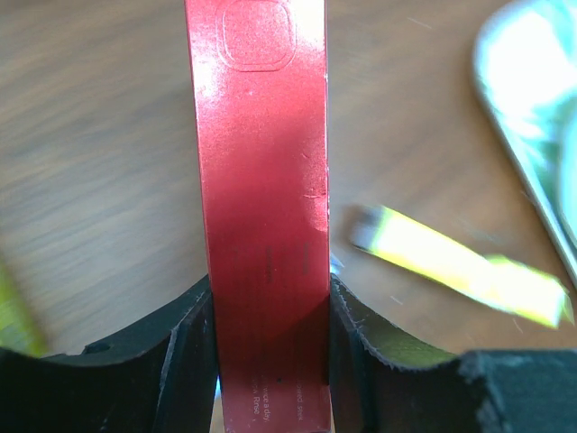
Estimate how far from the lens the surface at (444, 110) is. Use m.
0.283
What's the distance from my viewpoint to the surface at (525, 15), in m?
0.294
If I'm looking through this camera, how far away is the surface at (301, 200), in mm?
111
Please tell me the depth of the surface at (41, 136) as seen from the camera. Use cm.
21.6
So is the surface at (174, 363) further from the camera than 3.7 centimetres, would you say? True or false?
true
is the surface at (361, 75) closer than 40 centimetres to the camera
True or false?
true
